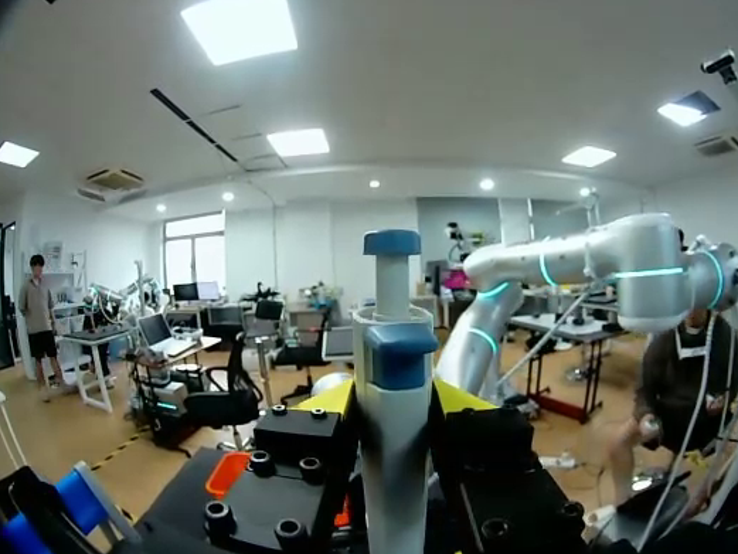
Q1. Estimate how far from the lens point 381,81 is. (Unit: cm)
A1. 196.9cm

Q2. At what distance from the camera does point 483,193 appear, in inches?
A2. 200.3in

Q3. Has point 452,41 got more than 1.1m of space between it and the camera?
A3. Yep

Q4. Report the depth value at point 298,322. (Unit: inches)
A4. 148.3in

